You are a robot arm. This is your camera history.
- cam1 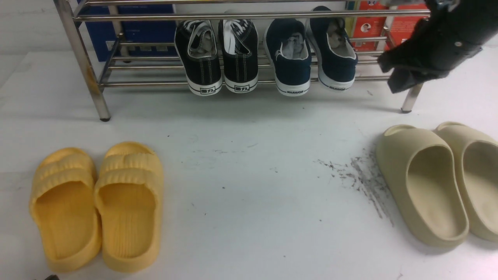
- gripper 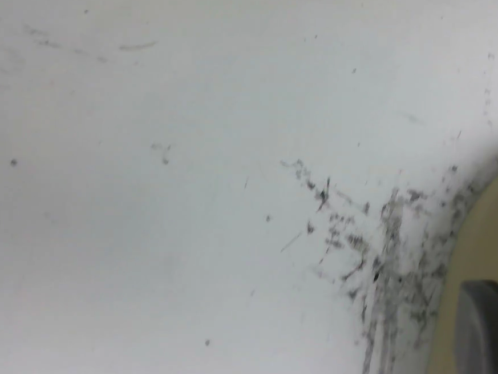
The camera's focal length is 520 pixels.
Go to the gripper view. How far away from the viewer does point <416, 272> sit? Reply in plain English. Point <416, 272> sits about 31.4 cm away.
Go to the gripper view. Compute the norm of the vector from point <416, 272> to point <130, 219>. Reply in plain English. It comes to 18.6 cm.
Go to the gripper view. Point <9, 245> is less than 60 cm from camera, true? Yes.
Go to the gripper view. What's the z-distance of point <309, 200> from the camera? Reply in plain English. I'd say 32.7 cm.
